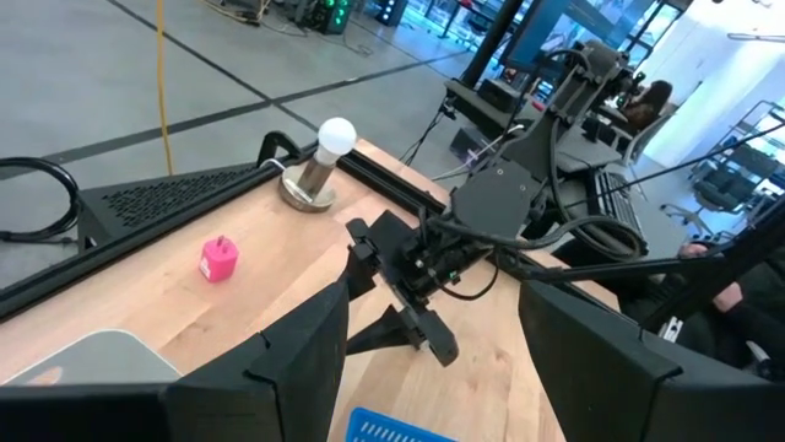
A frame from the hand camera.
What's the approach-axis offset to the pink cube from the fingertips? 12.9 inches
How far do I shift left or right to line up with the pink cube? left: 8.6 inches
